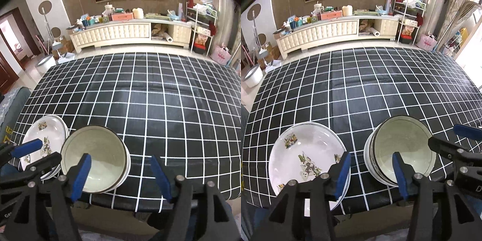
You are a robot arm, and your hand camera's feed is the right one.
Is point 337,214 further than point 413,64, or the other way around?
point 413,64

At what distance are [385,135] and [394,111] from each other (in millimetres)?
130

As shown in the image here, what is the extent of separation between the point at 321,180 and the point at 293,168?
0.167 meters

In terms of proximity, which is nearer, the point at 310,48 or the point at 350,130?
the point at 350,130

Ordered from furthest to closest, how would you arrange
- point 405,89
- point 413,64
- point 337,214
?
point 413,64 → point 405,89 → point 337,214

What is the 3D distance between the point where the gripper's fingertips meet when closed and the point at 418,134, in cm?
8.9

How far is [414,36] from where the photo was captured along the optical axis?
1.253m

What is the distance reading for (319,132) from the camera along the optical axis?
203 mm

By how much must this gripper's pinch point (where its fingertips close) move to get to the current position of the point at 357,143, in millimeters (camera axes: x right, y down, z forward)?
(-19, 8, 106)

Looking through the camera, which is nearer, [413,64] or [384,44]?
[413,64]

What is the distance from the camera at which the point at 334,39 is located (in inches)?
47.18

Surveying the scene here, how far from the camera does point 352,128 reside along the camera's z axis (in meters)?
0.251

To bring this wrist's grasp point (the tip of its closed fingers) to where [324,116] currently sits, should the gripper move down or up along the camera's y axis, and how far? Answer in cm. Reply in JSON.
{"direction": "up", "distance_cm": 5.0}

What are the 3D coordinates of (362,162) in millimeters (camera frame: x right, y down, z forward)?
(1, 83, 216)

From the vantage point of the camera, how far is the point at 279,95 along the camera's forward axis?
0.303 m

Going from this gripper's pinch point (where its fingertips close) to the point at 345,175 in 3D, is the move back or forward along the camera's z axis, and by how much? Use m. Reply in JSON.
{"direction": "back", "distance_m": 0.040}

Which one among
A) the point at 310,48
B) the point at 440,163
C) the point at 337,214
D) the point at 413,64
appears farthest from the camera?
the point at 310,48

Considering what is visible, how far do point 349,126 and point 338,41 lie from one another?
4.883 ft

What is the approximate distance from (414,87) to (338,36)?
1400 millimetres

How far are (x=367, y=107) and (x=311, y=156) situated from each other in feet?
0.564

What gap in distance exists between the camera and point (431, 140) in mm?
104

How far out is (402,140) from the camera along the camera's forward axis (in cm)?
17.1

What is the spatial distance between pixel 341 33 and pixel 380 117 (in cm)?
147.1

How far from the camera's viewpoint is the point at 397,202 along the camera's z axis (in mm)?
179

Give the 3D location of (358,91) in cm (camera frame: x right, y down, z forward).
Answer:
(-1.0, -7.8, 30.3)

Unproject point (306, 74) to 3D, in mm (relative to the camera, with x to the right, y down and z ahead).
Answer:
(-196, -164, 346)

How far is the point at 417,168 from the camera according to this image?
0.489 ft
